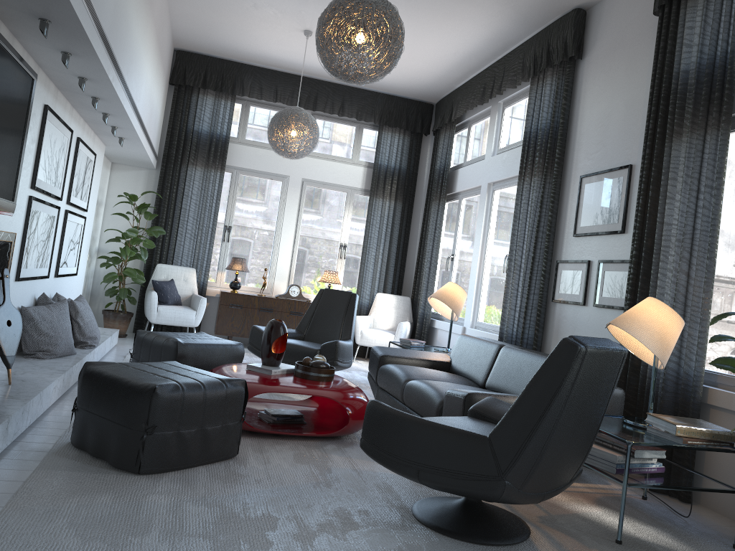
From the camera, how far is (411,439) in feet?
7.67

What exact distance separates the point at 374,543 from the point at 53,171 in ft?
10.9

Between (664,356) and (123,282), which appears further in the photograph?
(123,282)

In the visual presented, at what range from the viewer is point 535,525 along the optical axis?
8.58 feet

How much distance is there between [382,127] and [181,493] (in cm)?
608

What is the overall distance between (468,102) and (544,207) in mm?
2163

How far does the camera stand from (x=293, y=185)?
25.5 feet

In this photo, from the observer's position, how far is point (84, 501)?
7.38 feet

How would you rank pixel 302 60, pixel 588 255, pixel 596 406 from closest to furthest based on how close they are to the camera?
pixel 596 406
pixel 588 255
pixel 302 60

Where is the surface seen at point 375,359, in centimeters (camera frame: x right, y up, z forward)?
(6, -83, 480)

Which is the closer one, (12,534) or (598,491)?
(12,534)

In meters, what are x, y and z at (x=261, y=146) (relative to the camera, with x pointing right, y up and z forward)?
(-1.28, 1.26, 7.68)

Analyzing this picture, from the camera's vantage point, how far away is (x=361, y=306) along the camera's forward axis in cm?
782

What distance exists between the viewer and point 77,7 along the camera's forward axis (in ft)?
8.99

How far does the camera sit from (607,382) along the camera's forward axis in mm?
2297

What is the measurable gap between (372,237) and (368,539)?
5.74 meters

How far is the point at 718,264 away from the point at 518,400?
1958 mm

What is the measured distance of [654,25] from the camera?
13.9 feet

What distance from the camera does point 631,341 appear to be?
321cm

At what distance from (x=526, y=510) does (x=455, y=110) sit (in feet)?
17.0

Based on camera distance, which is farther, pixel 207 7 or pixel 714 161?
pixel 207 7

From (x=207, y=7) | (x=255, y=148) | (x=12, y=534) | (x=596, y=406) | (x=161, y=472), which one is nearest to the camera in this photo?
(x=12, y=534)

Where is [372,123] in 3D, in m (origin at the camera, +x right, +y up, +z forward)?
(0.06, 1.60, 8.04)
